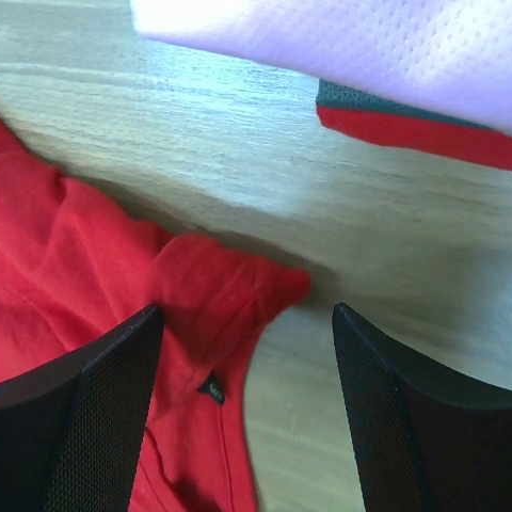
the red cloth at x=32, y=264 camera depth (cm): 19
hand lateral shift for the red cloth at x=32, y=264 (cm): 10 left
